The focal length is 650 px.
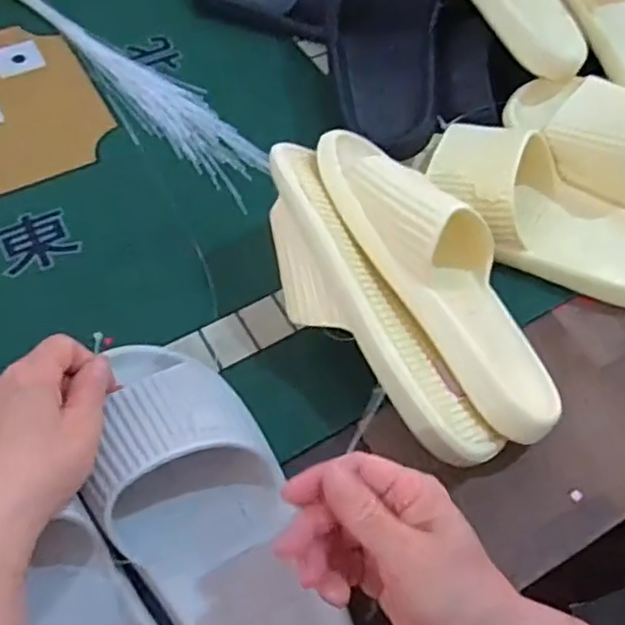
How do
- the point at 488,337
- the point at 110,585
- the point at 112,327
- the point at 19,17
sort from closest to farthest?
the point at 110,585 < the point at 488,337 < the point at 112,327 < the point at 19,17

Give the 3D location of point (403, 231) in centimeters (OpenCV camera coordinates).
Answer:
(5.9, -5.2, 41.3)

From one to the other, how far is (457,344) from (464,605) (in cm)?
16.4

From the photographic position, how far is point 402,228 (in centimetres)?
41.2

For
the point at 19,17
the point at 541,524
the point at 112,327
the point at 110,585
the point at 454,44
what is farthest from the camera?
the point at 19,17

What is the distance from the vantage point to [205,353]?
1.576 ft

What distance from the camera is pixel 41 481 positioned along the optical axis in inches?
12.47

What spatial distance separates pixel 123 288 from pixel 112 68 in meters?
0.255

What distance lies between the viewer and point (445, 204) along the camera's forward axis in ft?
1.340

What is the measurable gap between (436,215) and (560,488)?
0.656 feet

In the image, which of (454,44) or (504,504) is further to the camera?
(454,44)

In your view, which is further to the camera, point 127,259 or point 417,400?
point 127,259

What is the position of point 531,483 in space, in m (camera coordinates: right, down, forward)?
(0.147, 0.114, 0.428)

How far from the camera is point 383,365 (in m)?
0.408

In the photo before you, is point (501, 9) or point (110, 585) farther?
point (501, 9)

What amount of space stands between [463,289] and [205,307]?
196 mm

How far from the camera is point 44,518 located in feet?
1.035

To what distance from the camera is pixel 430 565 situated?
298 mm

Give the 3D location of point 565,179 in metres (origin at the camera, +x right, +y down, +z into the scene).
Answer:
(0.208, -0.109, 0.520)

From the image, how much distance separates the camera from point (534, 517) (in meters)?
0.418

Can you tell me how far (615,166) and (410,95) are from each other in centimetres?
17.7

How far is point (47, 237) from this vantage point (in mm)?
544

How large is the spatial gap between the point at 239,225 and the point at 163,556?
0.870 feet
